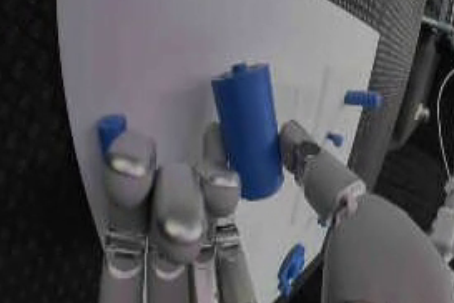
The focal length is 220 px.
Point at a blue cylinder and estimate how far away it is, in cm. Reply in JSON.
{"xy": [243, 95], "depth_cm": 11.1}
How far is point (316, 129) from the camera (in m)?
0.248
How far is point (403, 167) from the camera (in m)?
1.989
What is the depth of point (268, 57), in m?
0.162
